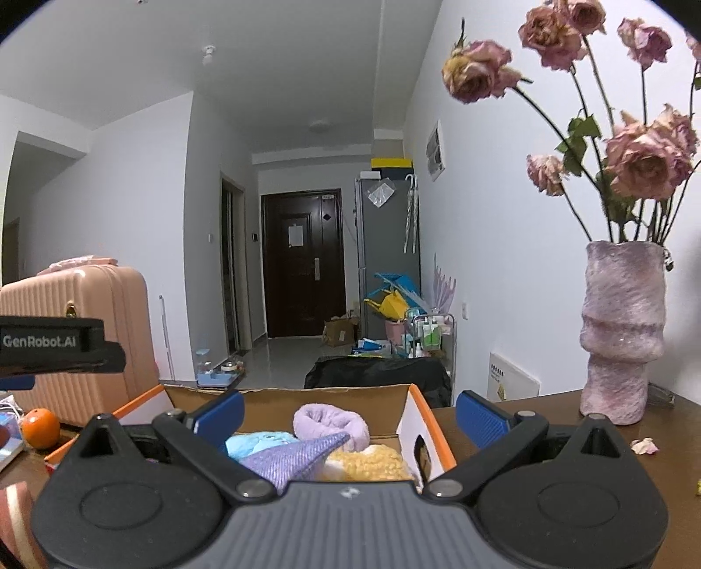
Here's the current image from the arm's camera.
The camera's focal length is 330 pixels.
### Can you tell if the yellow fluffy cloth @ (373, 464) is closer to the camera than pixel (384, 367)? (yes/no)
yes

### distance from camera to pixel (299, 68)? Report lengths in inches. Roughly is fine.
84in

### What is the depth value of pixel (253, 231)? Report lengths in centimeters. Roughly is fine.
422cm

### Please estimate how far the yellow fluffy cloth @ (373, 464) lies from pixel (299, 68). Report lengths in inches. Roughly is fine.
116in

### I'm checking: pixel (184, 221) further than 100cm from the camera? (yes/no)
yes

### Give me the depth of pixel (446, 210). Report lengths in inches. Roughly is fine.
75in

